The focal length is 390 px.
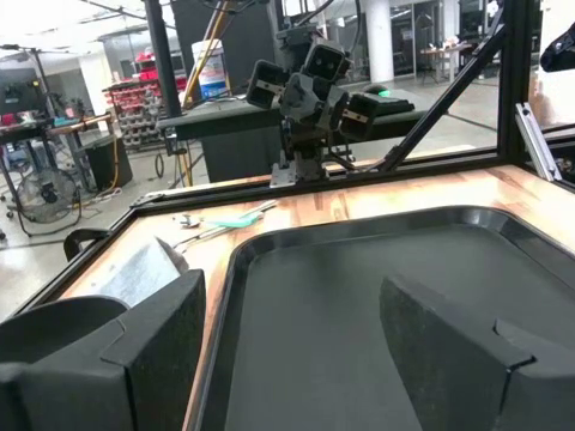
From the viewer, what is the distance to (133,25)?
453.1cm

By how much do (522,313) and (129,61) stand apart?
5186 mm

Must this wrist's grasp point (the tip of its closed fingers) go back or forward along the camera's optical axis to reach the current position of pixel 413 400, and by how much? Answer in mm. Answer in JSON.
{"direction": "back", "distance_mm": 22}

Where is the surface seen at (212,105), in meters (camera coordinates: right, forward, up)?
(-0.236, 1.202, 0.343)

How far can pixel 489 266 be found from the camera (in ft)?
1.42

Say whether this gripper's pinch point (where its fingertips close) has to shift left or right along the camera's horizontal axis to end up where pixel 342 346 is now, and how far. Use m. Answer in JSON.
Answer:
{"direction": "right", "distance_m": 0.047}

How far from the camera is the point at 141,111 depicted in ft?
15.48

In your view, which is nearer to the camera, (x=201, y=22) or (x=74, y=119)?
(x=201, y=22)

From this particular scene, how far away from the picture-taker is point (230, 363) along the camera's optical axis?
1.134ft

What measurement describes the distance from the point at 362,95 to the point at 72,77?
4.81 m

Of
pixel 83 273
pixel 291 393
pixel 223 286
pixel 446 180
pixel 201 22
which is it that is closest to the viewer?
pixel 291 393

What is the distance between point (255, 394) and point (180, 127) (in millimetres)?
918

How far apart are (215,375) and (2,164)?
13.137 ft

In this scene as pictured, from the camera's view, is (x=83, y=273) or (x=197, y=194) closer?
(x=83, y=273)

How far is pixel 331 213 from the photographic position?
63.3 centimetres

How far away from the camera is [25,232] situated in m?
3.30

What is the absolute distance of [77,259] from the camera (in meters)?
0.58

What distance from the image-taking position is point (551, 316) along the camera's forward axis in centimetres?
35.0

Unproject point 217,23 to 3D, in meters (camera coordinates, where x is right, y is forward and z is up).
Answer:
(-0.231, 1.256, 0.629)

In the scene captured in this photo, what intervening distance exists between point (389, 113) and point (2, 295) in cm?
255.9

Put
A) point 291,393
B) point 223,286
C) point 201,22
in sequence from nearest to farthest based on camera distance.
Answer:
point 291,393
point 223,286
point 201,22

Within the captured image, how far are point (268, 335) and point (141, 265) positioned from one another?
0.18 metres

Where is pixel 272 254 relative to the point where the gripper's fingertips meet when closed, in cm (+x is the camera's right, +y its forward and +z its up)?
(-2.3, 42.1, -3.3)

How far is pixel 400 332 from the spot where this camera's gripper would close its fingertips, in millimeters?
31

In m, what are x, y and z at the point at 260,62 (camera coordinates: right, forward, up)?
(-0.038, 0.535, 0.211)

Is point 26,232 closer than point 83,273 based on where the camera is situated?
No

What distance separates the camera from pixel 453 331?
0.239 ft
